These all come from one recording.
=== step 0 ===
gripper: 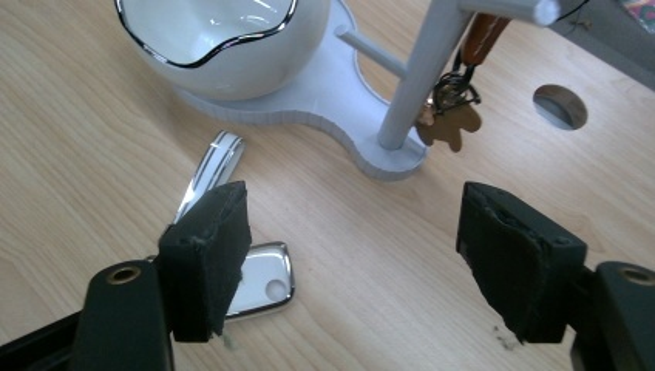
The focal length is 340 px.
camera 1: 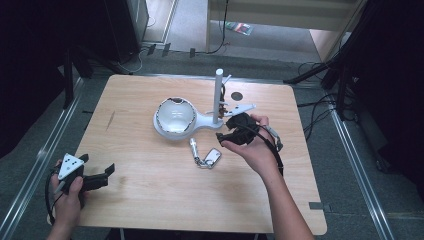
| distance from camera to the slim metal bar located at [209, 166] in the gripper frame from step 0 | 221 millimeters |
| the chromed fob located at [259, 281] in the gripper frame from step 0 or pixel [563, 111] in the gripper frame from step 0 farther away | pixel [563, 111] in the gripper frame from step 0 |
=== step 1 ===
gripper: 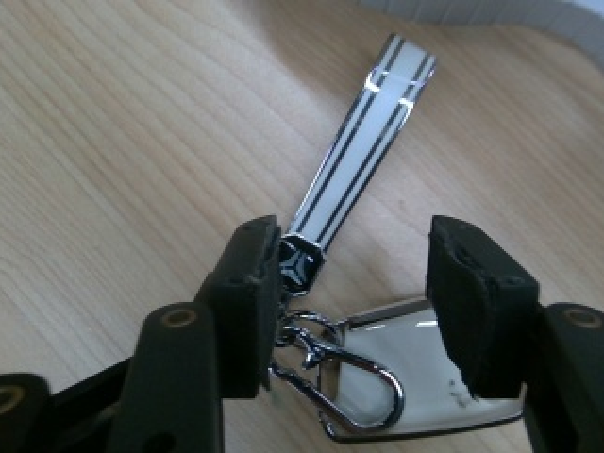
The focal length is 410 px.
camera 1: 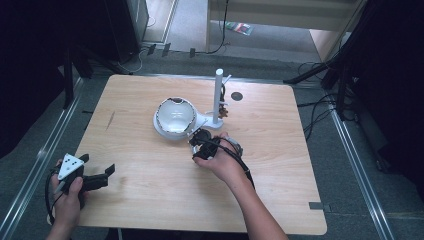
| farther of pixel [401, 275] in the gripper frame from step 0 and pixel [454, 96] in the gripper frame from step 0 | pixel [401, 275] in the gripper frame from step 0 |
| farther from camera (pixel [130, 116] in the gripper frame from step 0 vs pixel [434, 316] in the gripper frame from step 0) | pixel [130, 116] in the gripper frame from step 0 |
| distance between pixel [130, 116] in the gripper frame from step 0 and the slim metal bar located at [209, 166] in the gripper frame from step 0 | 86 millimeters |
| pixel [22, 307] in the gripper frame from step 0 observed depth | 195 millimeters |
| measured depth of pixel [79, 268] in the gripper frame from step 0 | 206 millimeters |
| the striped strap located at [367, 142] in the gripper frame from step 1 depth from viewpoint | 126 millimeters |
